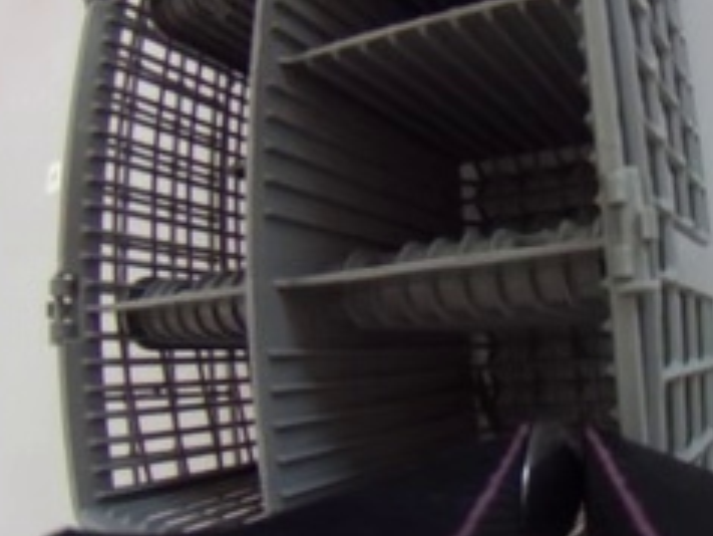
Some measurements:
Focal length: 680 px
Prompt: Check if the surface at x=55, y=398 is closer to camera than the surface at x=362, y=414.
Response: no

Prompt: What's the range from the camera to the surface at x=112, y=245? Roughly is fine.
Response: ~19 cm

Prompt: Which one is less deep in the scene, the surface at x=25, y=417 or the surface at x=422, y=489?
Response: the surface at x=422, y=489

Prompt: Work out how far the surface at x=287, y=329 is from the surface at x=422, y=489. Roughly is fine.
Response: ~8 cm

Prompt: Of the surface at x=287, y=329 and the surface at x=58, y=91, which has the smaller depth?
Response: the surface at x=287, y=329

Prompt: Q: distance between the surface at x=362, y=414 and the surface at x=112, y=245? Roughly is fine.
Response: ~9 cm

